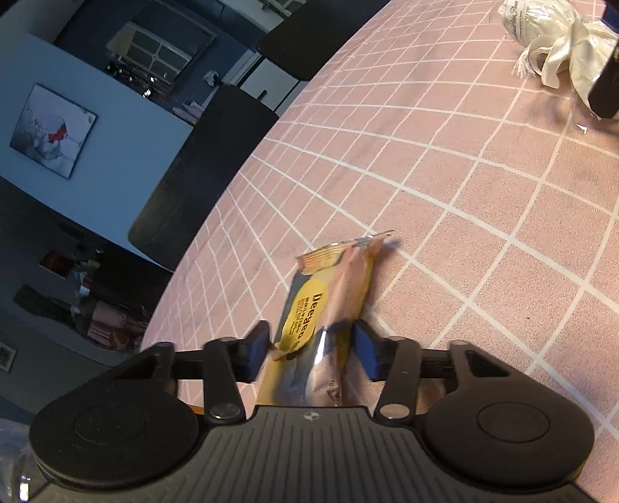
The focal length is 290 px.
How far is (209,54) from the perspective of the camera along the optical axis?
67.28 inches

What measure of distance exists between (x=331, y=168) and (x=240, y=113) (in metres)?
0.371

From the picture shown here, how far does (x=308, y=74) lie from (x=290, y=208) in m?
0.429

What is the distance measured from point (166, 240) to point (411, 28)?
58.4 centimetres

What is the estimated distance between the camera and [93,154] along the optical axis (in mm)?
1261

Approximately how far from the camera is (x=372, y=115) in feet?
0.779

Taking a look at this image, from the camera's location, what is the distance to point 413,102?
202 millimetres

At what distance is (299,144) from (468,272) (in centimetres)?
26.5

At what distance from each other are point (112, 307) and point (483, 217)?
9.857 ft

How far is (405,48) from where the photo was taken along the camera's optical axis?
0.256 meters

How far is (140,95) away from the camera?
1.248m

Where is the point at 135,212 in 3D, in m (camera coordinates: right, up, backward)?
(-1.144, 0.285, -1.548)

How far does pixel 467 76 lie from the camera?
0.549 feet

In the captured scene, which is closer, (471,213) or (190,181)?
(471,213)

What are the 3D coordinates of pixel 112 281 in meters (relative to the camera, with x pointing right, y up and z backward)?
(-2.079, -0.244, -2.406)

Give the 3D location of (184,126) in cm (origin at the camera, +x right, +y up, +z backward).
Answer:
(-78.0, 77.4, -145.4)

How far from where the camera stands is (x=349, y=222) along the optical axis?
20.3 cm

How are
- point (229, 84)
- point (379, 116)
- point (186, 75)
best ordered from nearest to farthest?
point (379, 116) → point (229, 84) → point (186, 75)

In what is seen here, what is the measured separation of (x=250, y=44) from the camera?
1708 millimetres

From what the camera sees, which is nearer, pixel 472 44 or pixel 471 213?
pixel 471 213

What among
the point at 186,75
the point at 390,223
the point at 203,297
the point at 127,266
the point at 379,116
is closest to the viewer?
the point at 390,223

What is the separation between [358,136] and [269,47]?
0.456 m

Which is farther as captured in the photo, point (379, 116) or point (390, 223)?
point (379, 116)
